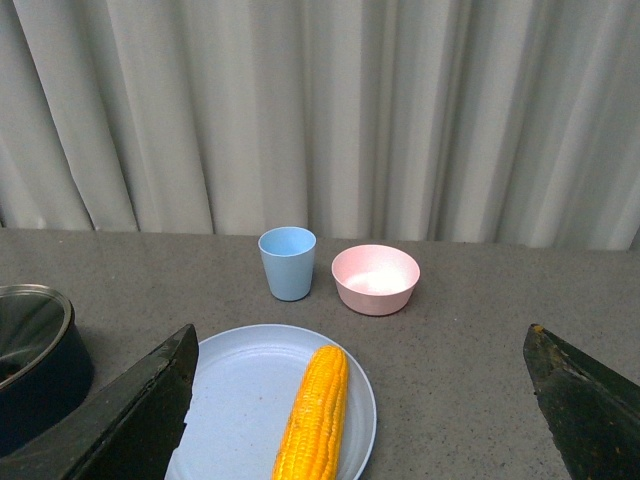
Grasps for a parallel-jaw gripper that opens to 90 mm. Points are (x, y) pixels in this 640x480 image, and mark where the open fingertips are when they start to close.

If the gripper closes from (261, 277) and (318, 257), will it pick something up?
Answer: Yes

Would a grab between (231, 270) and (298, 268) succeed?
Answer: No

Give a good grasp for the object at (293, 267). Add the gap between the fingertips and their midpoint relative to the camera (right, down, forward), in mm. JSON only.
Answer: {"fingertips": [[256, 270], [319, 270]], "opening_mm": 85, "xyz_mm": [-44, 35, 533]}

